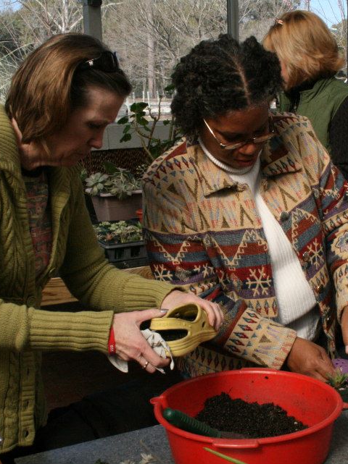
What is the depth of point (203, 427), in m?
1.210
